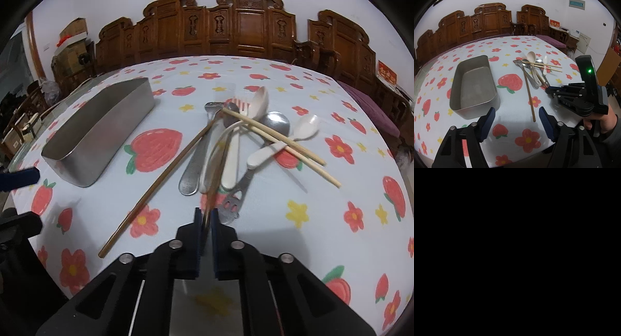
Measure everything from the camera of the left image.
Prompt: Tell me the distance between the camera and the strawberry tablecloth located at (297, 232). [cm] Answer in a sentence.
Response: The camera sees the strawberry tablecloth located at (297, 232) at a depth of 11.4 centimetres.

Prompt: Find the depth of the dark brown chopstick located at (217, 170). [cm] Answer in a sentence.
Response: The image puts the dark brown chopstick located at (217, 170) at a depth of 15.5 centimetres.

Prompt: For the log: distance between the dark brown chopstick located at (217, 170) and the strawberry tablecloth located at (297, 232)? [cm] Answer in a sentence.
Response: The dark brown chopstick located at (217, 170) and the strawberry tablecloth located at (297, 232) sit about 9.6 centimetres from each other.

